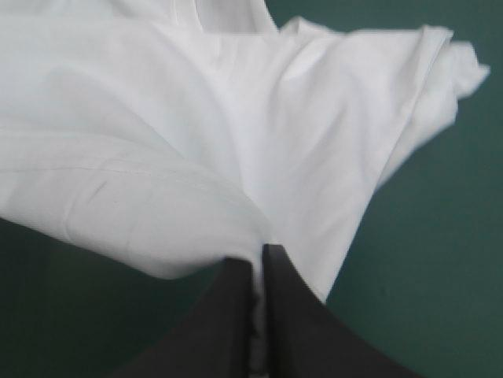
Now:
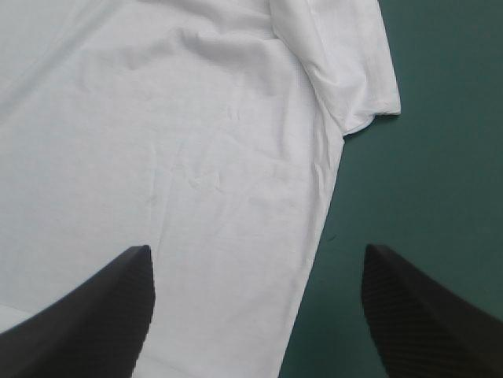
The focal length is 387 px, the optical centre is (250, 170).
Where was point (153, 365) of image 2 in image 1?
out of view
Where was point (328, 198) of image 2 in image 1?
out of view
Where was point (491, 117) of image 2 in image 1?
out of view
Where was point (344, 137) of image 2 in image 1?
out of view
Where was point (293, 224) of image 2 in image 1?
out of view
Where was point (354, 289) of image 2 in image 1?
out of view
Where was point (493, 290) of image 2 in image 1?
out of view
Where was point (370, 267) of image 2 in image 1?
on the gripper
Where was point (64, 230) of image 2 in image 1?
out of view
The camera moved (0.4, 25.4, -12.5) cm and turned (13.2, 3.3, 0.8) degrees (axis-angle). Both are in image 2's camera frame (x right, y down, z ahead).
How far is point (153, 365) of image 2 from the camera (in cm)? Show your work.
In image 1: out of view, so can't triangulate
Depth ~ 32.5 cm
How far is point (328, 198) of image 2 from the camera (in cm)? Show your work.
In image 1: out of view, so can't triangulate
Depth ~ 35.5 cm
